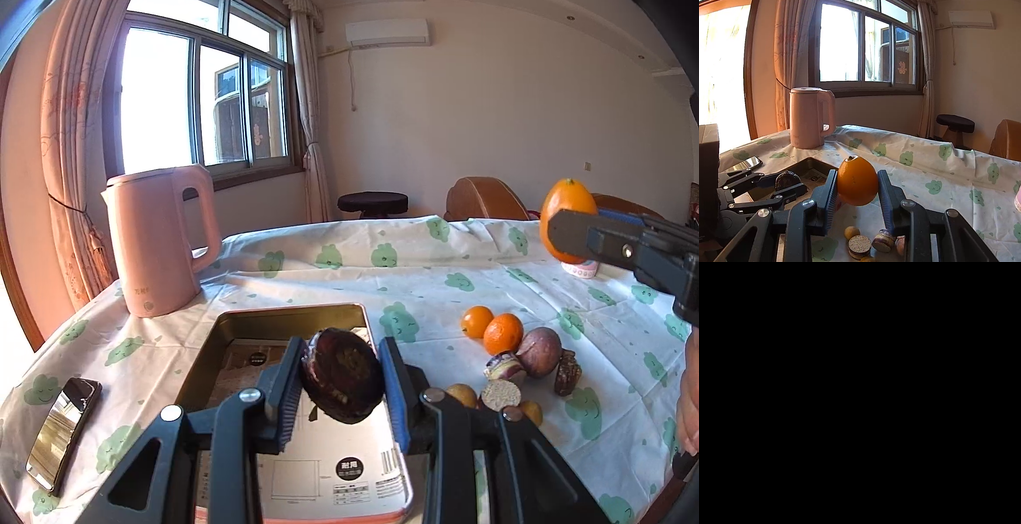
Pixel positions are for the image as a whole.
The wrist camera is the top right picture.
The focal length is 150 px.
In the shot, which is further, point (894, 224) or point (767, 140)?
point (767, 140)

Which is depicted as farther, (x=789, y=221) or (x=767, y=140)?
(x=767, y=140)

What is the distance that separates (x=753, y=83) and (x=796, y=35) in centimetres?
47.9

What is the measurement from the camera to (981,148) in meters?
1.81

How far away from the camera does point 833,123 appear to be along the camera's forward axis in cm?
52.8

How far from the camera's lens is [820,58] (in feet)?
4.11

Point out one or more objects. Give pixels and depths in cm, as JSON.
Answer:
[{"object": "tin", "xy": [810, 162], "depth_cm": 38.3}]

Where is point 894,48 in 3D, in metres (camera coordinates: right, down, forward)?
(0.470, -1.103, 1.750)

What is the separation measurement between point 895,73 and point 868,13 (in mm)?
880

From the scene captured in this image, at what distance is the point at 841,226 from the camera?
227 mm

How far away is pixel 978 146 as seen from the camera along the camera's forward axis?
1851 millimetres

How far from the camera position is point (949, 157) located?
0.39 m

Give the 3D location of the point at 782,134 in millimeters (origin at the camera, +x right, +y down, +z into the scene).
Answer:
(-336, 12, 596)

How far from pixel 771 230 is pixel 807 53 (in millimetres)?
1321

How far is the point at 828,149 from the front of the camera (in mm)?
522

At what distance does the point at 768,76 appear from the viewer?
3.067ft

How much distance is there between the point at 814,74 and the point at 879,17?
1163 mm

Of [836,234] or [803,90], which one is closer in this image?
[836,234]
